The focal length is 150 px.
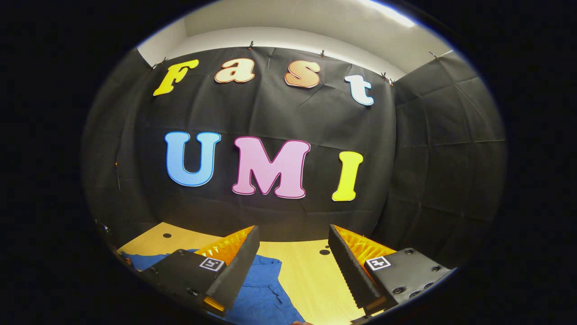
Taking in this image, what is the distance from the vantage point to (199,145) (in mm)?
600

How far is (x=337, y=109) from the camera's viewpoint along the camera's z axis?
2.396ft

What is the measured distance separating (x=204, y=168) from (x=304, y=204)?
0.54m

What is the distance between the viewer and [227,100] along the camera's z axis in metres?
0.62

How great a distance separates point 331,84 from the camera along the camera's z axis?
725 mm

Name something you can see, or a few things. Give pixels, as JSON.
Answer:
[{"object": "pale wall", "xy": [288, 34]}, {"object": "garment", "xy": [263, 289]}]

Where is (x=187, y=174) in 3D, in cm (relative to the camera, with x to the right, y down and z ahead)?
(-51.0, 4.3, 59.4)

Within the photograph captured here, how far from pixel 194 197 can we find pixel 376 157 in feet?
3.55

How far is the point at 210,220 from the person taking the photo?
2.081ft

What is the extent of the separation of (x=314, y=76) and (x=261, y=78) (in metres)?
0.32

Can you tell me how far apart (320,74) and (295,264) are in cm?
118.5

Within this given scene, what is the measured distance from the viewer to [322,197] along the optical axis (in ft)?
2.37

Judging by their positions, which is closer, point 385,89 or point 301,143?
point 301,143

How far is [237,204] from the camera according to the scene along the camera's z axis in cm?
65.3

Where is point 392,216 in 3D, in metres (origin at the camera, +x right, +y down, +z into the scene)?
(0.671, 0.371, 0.701)

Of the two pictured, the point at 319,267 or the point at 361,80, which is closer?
the point at 319,267

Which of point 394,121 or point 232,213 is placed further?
point 394,121

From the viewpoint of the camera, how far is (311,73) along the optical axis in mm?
700
